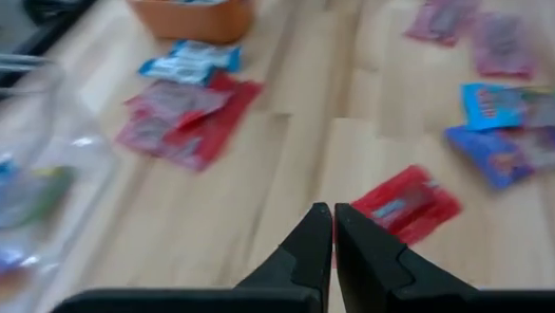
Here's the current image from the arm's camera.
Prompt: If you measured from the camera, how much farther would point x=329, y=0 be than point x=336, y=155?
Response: 153 millimeters

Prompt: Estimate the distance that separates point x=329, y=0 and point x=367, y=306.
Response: 469 millimeters

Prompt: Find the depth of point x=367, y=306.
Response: 68 millimeters

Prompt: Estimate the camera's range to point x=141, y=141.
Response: 355 millimeters

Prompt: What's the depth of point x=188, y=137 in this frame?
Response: 342 millimeters

